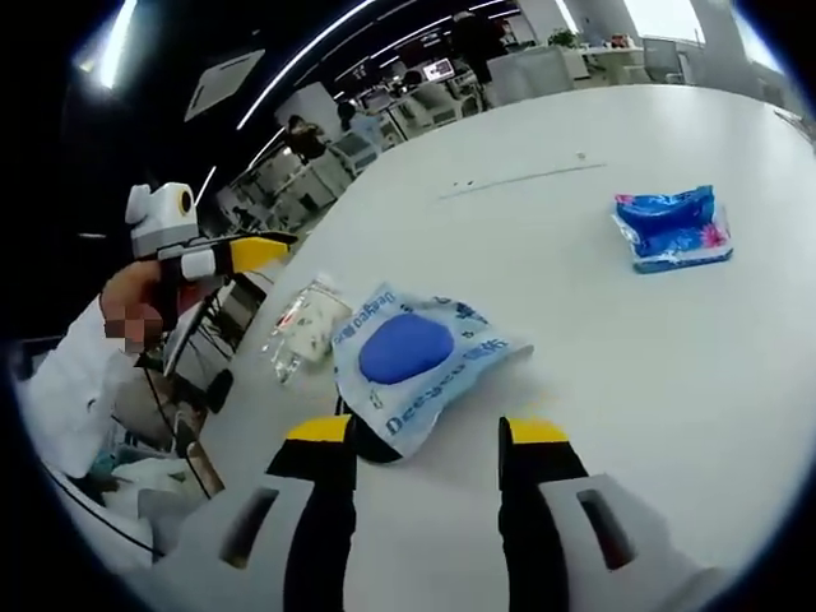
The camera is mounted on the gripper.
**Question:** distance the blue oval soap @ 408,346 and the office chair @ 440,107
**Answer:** 288.3 cm

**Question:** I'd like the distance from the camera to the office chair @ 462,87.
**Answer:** 234.0 cm

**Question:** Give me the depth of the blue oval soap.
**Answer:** 21.0 cm

